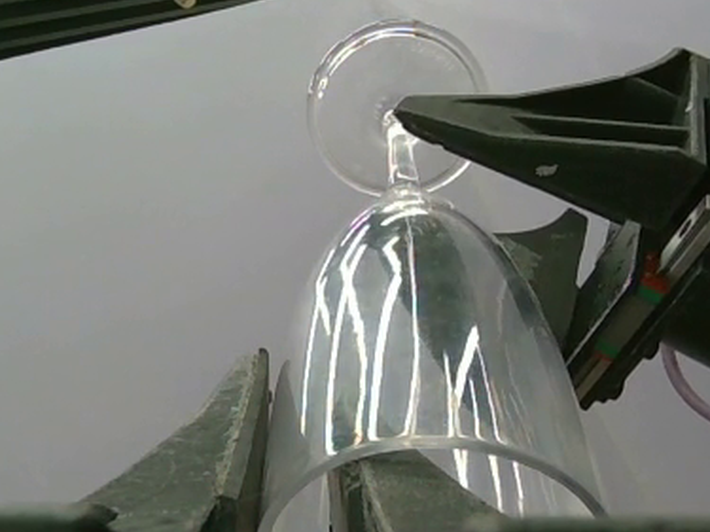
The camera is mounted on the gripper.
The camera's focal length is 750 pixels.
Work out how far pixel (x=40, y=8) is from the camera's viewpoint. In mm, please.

2790 mm

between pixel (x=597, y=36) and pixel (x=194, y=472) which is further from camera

pixel (x=597, y=36)

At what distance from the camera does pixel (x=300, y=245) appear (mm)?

836 mm

